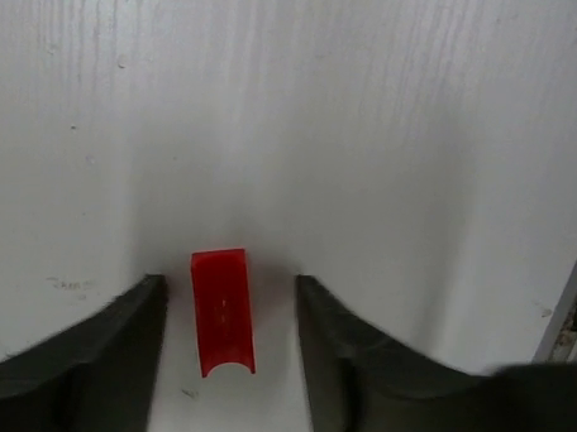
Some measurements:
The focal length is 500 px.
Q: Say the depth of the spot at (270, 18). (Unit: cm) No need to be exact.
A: 12
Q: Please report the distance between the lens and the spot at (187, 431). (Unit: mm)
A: 167
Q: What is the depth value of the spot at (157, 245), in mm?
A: 141
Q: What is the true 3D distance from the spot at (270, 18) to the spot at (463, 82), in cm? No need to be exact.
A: 5
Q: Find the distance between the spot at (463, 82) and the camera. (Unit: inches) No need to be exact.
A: 5
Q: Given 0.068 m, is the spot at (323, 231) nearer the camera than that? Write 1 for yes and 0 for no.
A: 0
